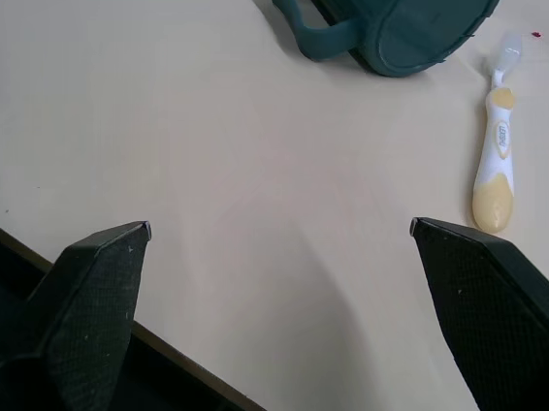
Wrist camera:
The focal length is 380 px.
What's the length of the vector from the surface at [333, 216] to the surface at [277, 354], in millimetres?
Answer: About 60 millimetres apart.
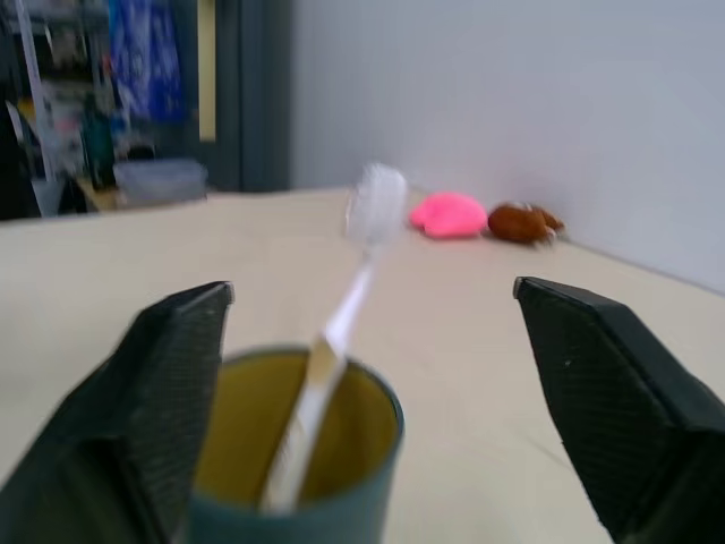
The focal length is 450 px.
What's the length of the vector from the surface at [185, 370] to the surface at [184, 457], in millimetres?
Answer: About 14 millimetres apart.
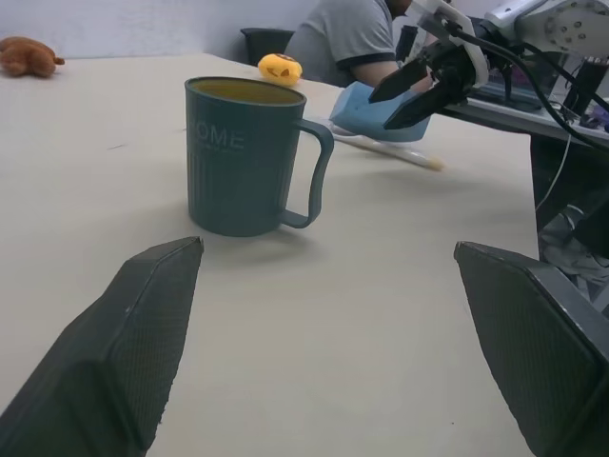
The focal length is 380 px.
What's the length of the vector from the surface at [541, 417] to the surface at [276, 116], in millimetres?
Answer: About 206 millimetres apart.
